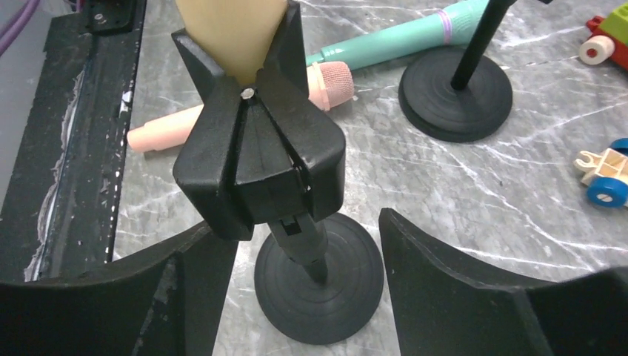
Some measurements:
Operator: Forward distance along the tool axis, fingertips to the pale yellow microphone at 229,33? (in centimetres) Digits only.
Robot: 1.1
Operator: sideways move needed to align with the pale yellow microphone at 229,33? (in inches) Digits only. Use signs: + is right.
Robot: -0.8
